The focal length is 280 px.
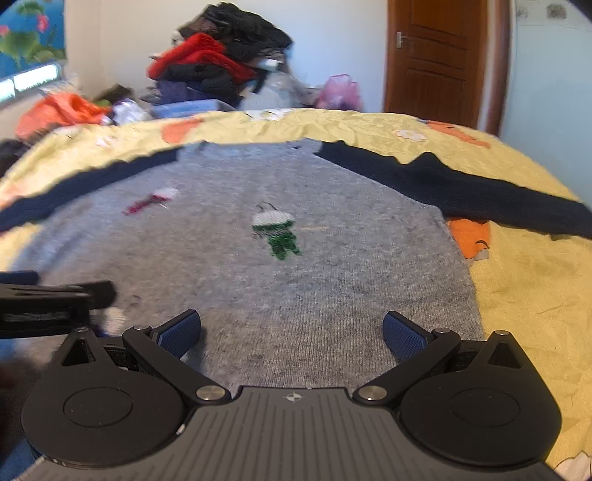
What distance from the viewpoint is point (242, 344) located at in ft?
0.45

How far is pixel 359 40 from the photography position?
65.00 inches

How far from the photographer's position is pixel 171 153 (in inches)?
14.67

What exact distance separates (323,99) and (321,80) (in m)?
0.33

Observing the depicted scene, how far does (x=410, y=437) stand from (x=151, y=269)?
0.19 m

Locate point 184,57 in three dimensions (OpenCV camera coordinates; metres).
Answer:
(-0.638, -1.126, 1.248)

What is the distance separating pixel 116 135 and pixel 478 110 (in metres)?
2.56

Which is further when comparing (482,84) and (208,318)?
(482,84)

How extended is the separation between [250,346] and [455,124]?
8.245 feet

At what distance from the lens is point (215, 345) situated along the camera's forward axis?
0.13 m

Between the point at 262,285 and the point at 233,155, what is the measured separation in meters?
0.25

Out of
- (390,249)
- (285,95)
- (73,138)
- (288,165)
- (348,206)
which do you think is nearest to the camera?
(390,249)

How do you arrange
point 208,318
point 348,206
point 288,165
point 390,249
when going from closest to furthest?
point 208,318 < point 390,249 < point 348,206 < point 288,165

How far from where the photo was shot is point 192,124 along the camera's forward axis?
1.639 feet

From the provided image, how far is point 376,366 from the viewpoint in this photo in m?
0.12

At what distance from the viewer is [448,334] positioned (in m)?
0.08

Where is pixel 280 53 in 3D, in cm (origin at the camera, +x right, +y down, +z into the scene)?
(-8.7, -143.5, 166.6)

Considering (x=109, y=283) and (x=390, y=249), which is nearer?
(x=109, y=283)

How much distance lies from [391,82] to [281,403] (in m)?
2.33

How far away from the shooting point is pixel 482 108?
173.6 cm

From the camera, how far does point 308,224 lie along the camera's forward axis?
0.721ft

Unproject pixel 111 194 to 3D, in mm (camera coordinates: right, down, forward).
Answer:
(-220, -64, 279)

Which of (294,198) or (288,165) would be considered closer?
(294,198)
